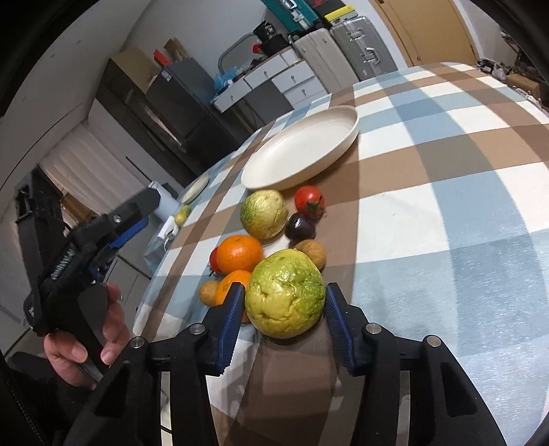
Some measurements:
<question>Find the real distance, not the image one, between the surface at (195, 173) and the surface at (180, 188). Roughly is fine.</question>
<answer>Close to 54 centimeters.</answer>
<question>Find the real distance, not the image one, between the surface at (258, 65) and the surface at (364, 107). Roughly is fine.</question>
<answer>Close to 168 centimeters.</answer>
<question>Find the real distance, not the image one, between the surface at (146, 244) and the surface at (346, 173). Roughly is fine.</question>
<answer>Close to 133 centimeters.</answer>
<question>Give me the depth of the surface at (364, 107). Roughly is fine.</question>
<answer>30 centimeters, roughly.</answer>
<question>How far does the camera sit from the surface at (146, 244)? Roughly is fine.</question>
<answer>About 114 centimeters.</answer>
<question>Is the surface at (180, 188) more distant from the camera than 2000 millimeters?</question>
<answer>yes</answer>
